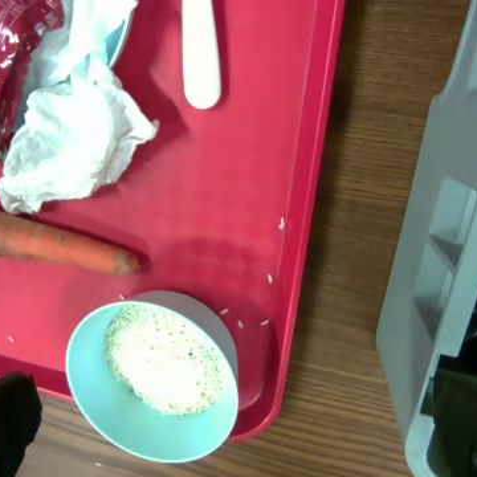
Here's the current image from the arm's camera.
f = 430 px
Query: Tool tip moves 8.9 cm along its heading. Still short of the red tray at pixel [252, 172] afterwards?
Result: Yes
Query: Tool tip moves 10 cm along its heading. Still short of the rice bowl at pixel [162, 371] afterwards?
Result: Yes
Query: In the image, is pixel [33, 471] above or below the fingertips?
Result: Below
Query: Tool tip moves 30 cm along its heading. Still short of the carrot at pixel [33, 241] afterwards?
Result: No
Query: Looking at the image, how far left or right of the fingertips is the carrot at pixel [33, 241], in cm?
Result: Left by 13.7 cm
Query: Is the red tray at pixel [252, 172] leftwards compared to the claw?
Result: No
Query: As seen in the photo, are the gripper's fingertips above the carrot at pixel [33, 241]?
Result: No
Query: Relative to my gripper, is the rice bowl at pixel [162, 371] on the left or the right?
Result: Left
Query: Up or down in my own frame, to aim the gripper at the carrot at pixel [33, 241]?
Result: Down
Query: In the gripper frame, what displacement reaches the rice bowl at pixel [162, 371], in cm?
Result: Left by 5.3 cm; down by 14.5 cm; forward by 16.9 cm
